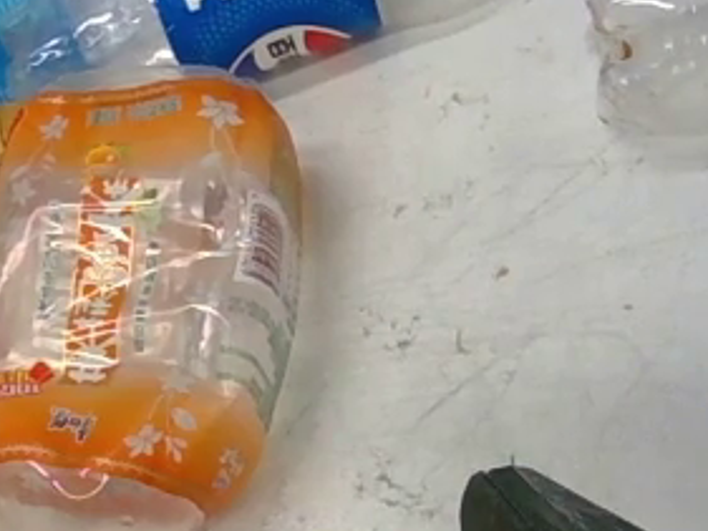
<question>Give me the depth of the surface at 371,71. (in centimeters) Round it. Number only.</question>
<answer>44</answer>
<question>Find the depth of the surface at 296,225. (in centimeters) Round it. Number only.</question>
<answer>38</answer>
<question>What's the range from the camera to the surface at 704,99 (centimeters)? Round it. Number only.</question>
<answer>38</answer>
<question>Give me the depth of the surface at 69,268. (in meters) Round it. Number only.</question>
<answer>0.35</answer>
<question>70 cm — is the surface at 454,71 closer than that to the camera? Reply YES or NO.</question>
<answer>YES</answer>
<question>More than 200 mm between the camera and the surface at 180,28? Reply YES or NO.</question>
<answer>YES</answer>
